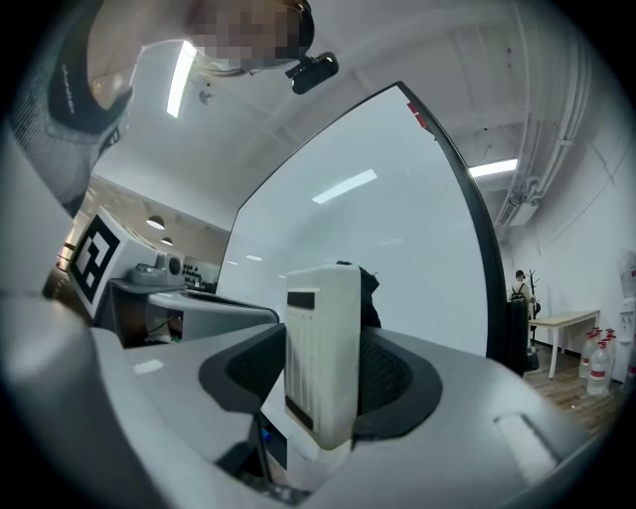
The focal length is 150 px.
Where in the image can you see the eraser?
(323,338)

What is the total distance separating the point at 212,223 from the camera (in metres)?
2.60

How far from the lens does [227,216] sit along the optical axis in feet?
9.42
